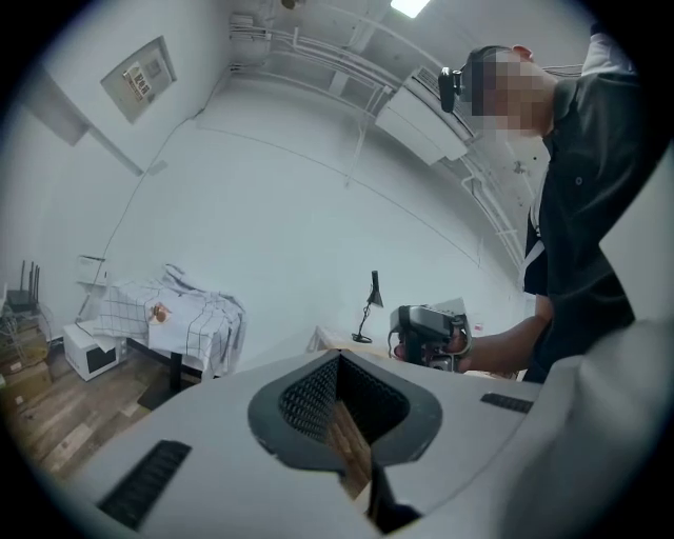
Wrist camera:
The spot at (443,191) is at a depth of 1.94 m.
From where the picture was taken, the spot at (214,210) is about 1.05 m away.
In the comparison between the spot at (319,221) and the spot at (251,284), the closer to the camera is the spot at (251,284).
